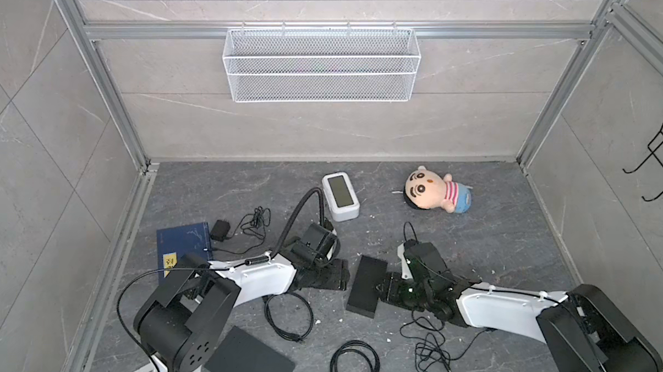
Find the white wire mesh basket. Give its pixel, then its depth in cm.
(256, 70), 90.4 cm
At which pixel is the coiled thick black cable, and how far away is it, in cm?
(355, 345), 87.2 cm
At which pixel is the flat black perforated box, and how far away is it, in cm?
(253, 367), 84.3 cm
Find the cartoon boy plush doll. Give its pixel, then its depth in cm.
(423, 189), 105.7 cm
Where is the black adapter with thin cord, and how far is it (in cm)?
(255, 225), 107.3 cm
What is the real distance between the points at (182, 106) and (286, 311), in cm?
63.1
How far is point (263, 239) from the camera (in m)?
1.051
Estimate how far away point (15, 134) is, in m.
0.746
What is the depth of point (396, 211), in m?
1.117
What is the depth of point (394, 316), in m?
0.915
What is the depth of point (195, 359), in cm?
50.9
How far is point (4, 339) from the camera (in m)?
0.728
